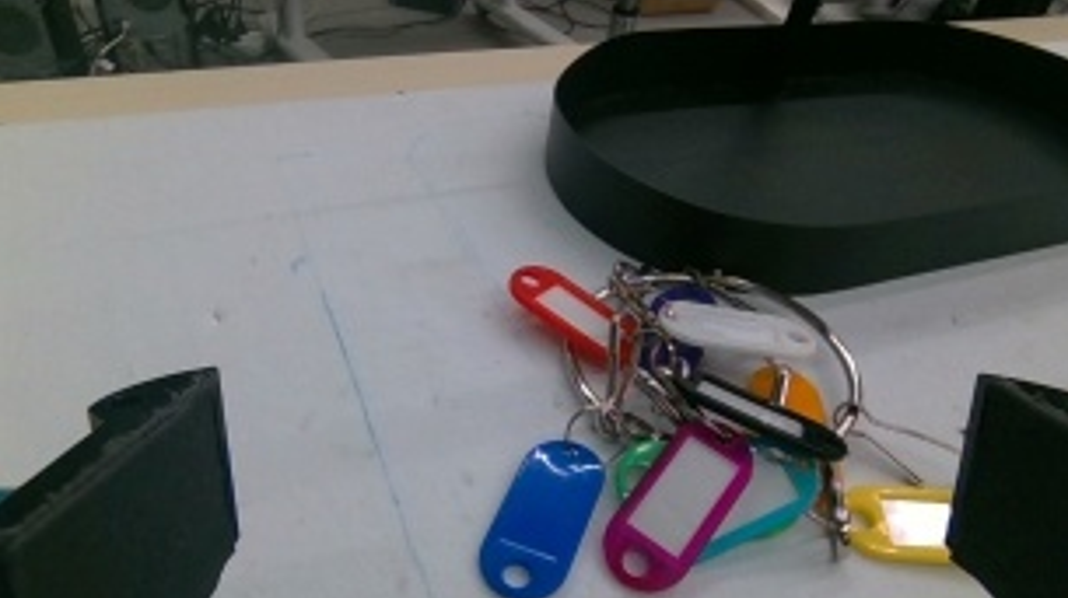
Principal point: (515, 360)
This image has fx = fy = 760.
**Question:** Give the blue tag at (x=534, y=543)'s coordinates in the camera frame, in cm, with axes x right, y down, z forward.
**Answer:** (0.5, 4.4, 18.4)

